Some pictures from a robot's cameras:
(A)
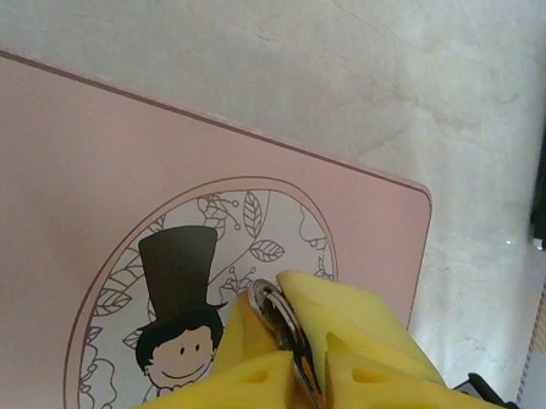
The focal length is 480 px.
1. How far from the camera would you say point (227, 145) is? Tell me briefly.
Point (227, 145) sits about 6.4 inches away.
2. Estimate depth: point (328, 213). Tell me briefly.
Roughly 8.0 inches from the viewpoint.
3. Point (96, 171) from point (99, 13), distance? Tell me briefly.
Estimated: 4.3 inches.
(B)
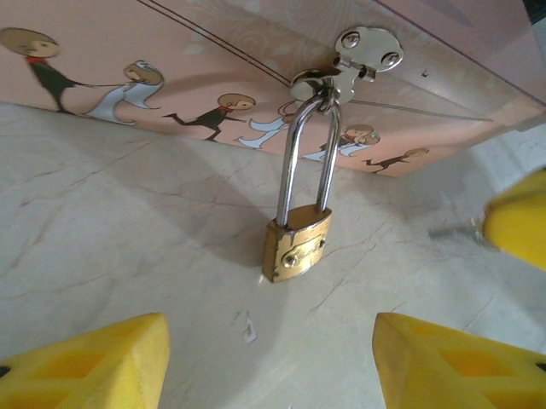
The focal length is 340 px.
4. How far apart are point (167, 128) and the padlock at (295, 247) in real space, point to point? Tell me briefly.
Best guess: 2.7 inches.
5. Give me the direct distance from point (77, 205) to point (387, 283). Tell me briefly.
I get 6.0 inches.
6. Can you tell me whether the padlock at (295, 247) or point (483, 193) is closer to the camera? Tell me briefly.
The padlock at (295, 247) is nearer the lens.
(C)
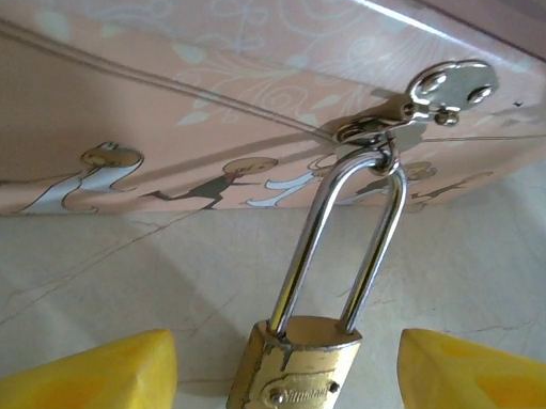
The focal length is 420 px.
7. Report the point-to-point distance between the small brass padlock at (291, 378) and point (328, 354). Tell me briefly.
That's roughly 0.4 inches.
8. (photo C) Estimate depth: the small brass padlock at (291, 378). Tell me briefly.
Somewhere near 3.9 inches.
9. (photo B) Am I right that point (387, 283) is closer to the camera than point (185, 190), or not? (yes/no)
No
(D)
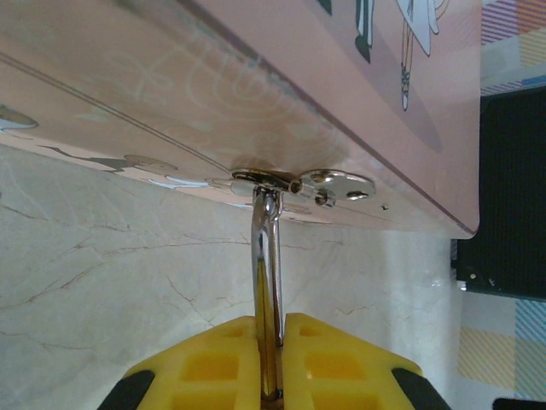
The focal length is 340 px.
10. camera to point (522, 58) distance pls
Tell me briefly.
Maybe 24.1 inches.
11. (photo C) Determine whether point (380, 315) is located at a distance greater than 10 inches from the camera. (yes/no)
No
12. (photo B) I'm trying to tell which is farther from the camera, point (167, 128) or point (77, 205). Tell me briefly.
Point (167, 128) is more distant.
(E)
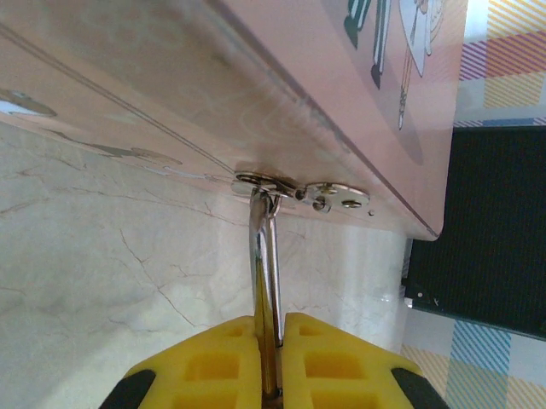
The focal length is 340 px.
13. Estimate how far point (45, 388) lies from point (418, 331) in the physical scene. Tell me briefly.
26.8 inches or so.
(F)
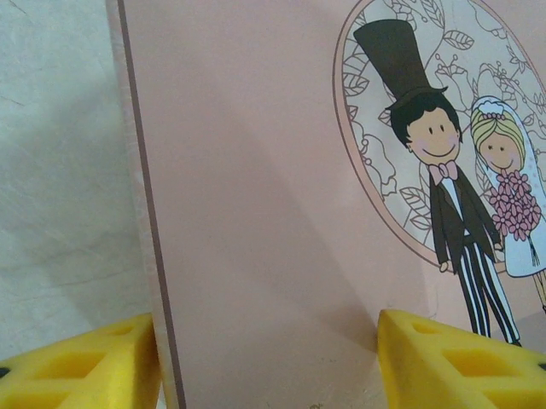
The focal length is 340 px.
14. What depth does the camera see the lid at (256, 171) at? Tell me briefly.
Approximately 3.5 inches.
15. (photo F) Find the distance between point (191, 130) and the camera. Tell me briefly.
I'd say 3.3 inches.
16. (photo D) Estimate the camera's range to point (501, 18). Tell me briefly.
21.3 inches or so.
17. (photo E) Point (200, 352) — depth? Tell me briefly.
2.8 inches from the camera.
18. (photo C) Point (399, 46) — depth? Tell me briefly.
2.6 inches or so.
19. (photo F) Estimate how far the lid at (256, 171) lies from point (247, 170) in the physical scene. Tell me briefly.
About 0.1 inches, straight-line.
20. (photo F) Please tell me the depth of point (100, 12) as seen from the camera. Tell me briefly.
I'd say 6.7 inches.
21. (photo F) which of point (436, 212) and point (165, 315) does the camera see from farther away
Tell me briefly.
It's point (436, 212).
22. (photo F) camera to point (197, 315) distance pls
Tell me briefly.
3.1 inches.
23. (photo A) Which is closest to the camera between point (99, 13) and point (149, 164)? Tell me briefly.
Point (149, 164) is the nearer one.
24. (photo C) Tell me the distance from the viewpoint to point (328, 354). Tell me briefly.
Approximately 3.9 inches.
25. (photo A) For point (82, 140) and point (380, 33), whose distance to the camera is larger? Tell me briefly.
It would be point (380, 33).
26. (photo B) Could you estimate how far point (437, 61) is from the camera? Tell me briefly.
About 4.0 inches.
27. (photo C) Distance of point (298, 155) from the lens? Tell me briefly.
Close to 4.0 inches.
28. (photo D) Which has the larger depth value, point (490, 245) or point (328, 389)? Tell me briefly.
Probably point (490, 245).
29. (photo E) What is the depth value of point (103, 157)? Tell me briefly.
It's 4.3 inches away.
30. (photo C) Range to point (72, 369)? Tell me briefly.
2.9 inches from the camera.
